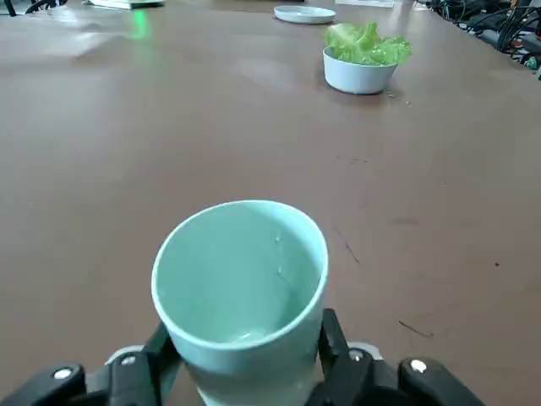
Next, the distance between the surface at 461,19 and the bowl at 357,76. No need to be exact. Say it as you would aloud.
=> ninety-four centimetres
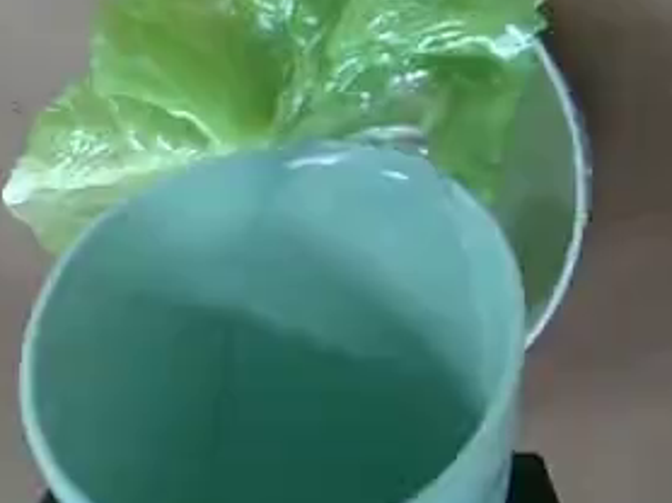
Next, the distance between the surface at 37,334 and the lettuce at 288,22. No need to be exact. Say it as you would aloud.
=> thirteen centimetres
